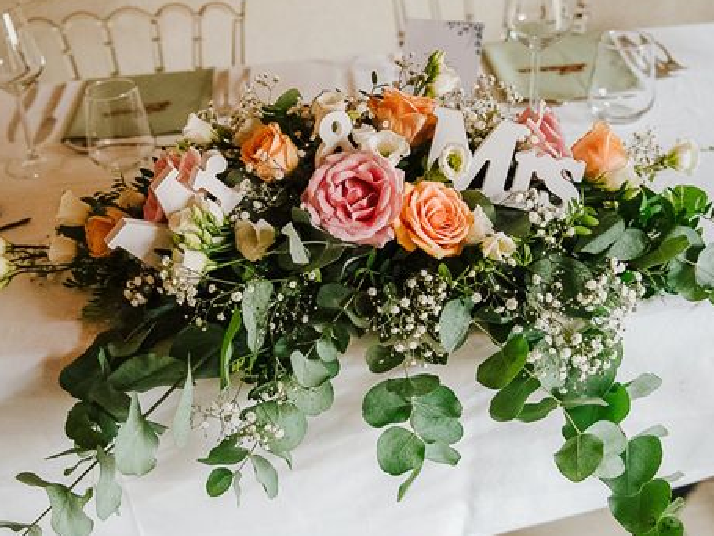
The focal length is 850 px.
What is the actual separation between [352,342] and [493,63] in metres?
0.90

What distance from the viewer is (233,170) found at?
96cm

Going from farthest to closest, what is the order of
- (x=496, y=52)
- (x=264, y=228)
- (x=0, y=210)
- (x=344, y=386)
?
(x=496, y=52) > (x=0, y=210) > (x=344, y=386) > (x=264, y=228)

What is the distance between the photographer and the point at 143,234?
3.04 feet

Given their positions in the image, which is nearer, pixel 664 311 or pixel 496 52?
pixel 664 311

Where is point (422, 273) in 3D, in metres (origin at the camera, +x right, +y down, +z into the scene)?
(0.07, 0.01, 0.88)

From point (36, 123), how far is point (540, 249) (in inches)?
43.1

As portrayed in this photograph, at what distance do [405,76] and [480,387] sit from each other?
0.57 metres

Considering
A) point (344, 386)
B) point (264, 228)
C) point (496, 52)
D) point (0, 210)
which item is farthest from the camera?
point (496, 52)

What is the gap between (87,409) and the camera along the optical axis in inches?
36.2

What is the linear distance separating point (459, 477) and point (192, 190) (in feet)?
1.80

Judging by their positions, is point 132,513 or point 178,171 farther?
point 132,513

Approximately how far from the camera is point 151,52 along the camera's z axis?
307 centimetres

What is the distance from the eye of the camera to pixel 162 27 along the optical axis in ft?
10.1

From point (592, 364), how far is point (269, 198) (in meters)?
0.40

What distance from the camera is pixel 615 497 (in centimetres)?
102

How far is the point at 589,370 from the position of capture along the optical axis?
3.04ft

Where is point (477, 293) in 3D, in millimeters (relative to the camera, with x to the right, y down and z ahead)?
(129, 28, 911)

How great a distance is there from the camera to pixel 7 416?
1.04 metres

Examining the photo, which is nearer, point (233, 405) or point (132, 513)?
point (233, 405)

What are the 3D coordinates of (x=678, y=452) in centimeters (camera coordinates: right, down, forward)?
(45, 26, 121)

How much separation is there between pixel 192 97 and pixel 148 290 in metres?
0.81

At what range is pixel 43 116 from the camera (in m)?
1.64
